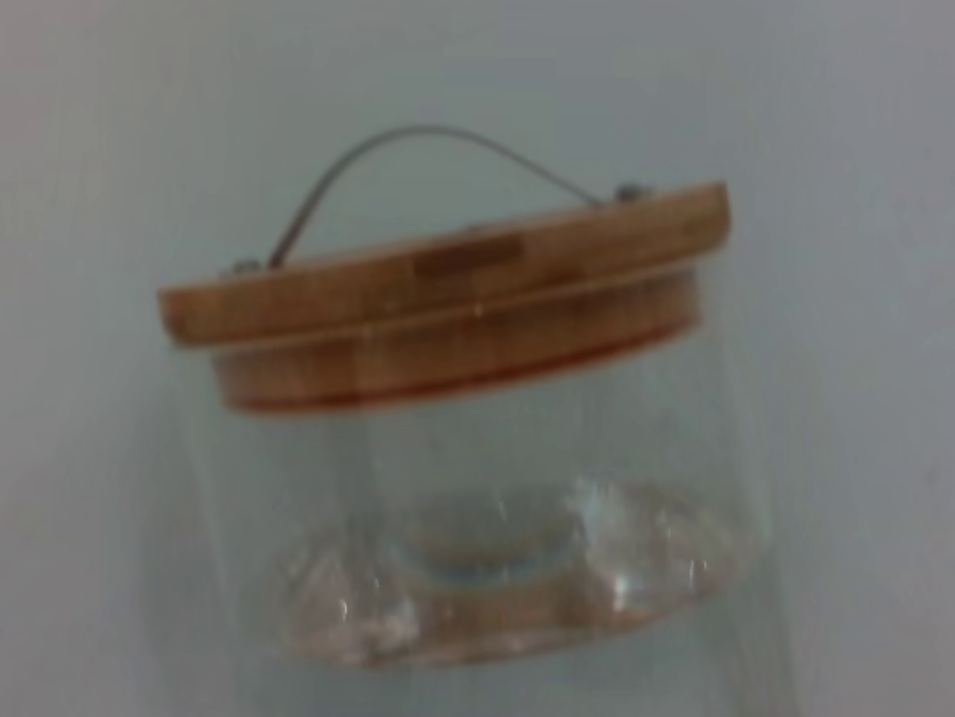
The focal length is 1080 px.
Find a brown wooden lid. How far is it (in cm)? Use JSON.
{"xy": [502, 262], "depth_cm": 22.1}
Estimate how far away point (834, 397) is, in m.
0.471
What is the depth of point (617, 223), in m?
0.229
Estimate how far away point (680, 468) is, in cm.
45.6
